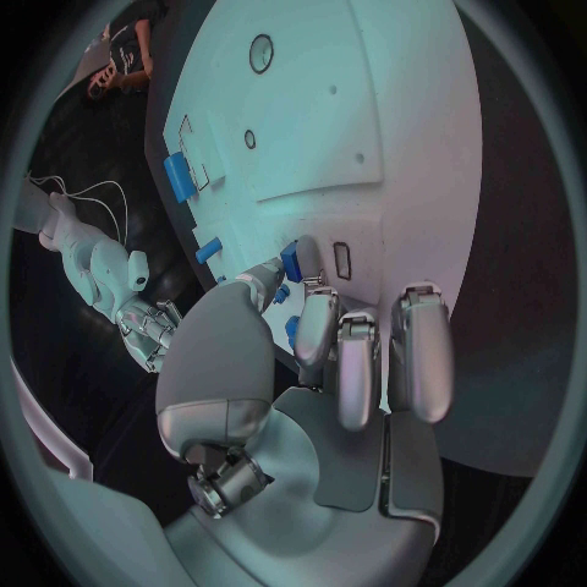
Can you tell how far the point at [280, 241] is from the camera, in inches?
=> 5.9 in or so.
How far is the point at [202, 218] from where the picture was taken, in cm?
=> The depth is 24.8 cm.
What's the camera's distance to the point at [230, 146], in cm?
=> I'd estimate 12.8 cm.
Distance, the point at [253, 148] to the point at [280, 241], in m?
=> Best guess: 0.069 m.
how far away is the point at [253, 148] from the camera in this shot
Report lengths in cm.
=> Maybe 10.9 cm.
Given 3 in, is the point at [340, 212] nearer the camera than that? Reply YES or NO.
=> NO
